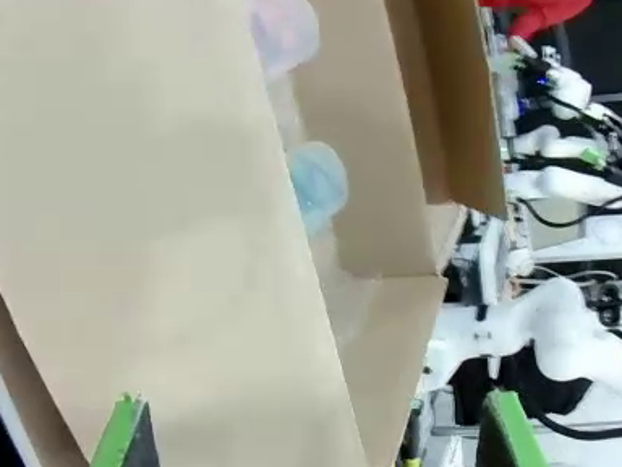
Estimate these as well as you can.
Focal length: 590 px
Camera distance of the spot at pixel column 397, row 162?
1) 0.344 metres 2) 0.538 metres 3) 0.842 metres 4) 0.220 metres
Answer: 2)
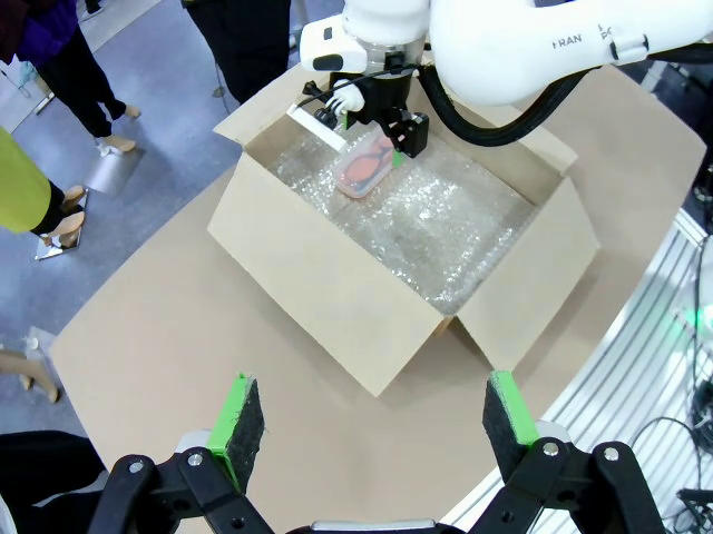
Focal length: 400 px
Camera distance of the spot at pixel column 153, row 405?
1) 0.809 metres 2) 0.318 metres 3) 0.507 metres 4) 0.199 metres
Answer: 3)
